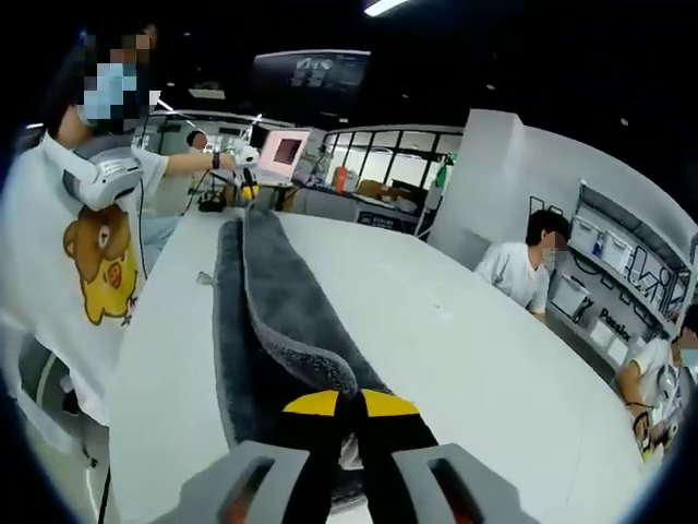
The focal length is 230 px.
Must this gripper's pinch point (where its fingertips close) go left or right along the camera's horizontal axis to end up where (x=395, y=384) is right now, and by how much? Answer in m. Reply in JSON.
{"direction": "right", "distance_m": 0.047}

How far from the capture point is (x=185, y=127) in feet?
14.083

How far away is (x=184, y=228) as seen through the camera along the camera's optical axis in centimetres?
51.2

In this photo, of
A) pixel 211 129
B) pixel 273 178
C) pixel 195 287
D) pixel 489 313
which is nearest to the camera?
pixel 195 287

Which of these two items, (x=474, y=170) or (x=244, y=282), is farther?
(x=474, y=170)

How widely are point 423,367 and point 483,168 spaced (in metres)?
2.754

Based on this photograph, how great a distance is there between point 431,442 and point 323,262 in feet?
1.744

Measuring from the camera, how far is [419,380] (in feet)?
0.982

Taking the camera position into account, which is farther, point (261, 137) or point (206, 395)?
point (261, 137)

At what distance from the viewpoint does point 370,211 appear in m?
2.463

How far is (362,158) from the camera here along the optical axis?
5.124m

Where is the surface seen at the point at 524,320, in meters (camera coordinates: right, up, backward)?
(0.632, -0.149, -0.663)

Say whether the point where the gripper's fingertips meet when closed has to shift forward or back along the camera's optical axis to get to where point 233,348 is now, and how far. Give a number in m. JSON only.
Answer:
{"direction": "forward", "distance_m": 0.111}

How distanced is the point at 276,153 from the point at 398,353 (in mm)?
964

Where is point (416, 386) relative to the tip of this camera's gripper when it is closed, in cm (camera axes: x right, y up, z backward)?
(7.8, -9.3, -15.9)

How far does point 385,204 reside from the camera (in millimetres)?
2679

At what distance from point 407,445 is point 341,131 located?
712.4 cm

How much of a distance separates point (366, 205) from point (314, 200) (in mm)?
604

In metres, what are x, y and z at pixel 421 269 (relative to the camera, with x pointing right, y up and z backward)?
(0.245, 0.038, -0.782)

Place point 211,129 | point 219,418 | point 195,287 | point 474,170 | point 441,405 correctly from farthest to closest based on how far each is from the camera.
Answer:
point 211,129 > point 474,170 > point 195,287 > point 441,405 > point 219,418

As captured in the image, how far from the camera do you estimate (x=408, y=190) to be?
3710 millimetres

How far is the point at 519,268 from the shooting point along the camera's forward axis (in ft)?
3.106

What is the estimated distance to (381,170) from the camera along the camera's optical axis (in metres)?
4.626

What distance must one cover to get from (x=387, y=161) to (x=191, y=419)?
515.1 cm

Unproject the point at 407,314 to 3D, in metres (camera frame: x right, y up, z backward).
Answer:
(0.115, -0.073, -0.463)

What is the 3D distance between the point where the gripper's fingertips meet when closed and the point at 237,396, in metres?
0.150

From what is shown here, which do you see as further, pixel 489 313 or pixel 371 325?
pixel 489 313
